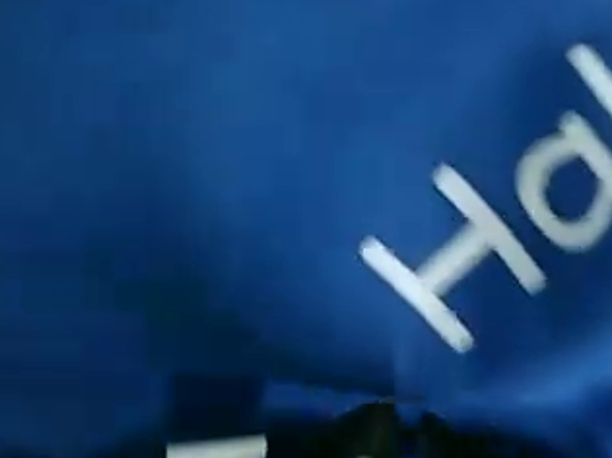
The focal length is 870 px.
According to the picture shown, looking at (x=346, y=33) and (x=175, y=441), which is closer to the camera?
(x=346, y=33)

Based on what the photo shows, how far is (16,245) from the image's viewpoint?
13.0 centimetres

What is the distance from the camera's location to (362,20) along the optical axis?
112 mm

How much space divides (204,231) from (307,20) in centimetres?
3.2

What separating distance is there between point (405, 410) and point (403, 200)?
32mm

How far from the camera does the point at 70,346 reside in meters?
0.134

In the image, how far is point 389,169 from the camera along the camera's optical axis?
117 mm

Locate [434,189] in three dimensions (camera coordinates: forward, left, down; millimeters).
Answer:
(116, -17, -5)

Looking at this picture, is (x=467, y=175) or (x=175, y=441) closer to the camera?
(x=467, y=175)

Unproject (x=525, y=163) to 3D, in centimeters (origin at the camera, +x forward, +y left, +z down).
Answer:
(11.3, -2.8, -0.9)

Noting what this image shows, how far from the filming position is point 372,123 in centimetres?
11.5

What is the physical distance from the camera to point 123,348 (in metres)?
0.133

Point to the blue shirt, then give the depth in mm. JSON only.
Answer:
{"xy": [389, 136], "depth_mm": 115}

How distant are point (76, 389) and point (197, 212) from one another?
0.114 feet

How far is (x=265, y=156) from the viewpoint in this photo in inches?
4.68

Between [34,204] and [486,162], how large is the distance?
0.202 feet

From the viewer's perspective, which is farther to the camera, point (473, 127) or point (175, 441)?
point (175, 441)

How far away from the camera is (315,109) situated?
116 mm
